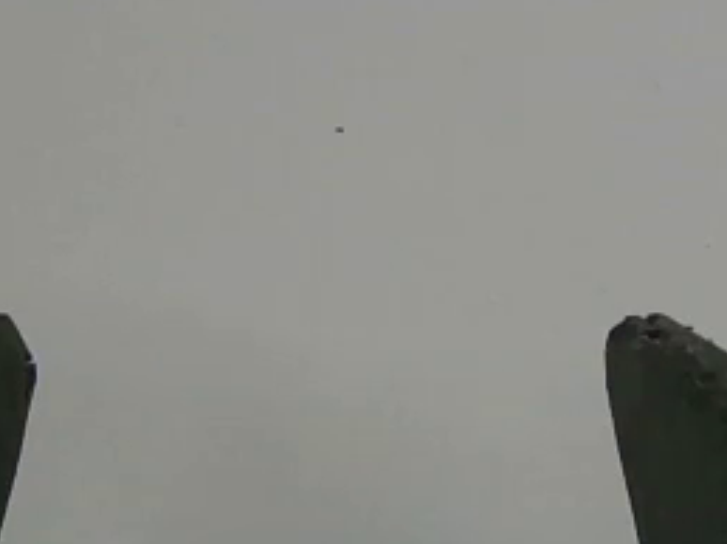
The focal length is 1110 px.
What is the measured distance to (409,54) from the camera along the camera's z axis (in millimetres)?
323

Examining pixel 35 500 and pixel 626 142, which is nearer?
pixel 35 500

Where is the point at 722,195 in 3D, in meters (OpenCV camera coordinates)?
(0.093, -0.020, 0.286)

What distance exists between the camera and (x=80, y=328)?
0.929ft

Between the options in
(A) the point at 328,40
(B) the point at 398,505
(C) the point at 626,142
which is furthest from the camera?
(A) the point at 328,40

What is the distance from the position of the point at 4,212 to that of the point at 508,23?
0.512 feet

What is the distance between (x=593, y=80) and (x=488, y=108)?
1.23 inches

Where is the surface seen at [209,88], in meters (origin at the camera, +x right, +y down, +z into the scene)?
(-0.045, -0.054, 0.324)

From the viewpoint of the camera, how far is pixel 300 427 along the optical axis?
263mm

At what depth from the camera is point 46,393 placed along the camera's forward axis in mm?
274

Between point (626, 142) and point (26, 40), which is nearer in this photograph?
point (626, 142)

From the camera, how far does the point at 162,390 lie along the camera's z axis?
271 mm

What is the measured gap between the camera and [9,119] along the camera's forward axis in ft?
1.067

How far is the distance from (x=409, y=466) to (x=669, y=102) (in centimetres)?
12.8

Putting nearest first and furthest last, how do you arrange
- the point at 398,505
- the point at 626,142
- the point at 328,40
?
the point at 398,505 < the point at 626,142 < the point at 328,40

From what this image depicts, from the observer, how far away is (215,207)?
300 mm

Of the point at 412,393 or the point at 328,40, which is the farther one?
the point at 328,40

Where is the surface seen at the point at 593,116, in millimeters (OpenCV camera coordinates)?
(63, -43, 304)

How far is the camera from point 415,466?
0.255m

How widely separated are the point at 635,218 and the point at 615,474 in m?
0.071

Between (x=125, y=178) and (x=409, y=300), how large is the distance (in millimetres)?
90

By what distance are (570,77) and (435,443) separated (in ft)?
0.386

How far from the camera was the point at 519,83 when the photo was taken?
0.314 meters
